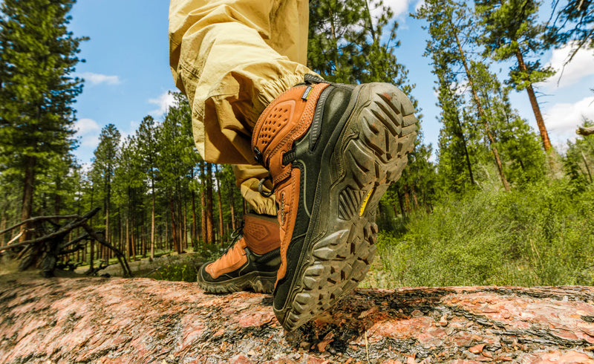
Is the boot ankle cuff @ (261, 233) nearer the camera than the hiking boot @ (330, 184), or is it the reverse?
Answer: The hiking boot.
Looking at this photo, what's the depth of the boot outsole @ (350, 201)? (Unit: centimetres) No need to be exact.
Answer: 32 centimetres.
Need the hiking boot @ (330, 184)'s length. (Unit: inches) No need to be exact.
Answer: 11 inches.
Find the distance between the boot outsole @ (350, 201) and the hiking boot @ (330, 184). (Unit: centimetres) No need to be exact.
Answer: 3 centimetres.
